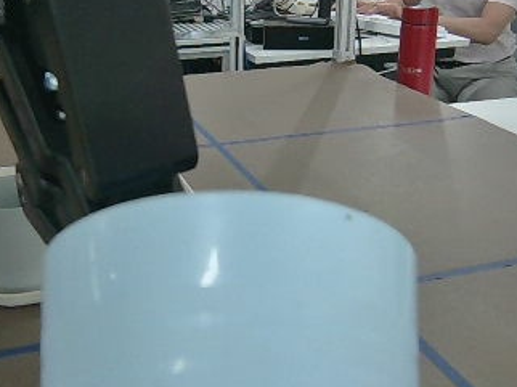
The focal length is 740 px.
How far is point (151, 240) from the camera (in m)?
0.148
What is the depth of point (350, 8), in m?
1.396
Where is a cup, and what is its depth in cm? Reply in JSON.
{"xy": [232, 350], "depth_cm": 13.9}
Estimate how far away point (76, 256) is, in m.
0.157
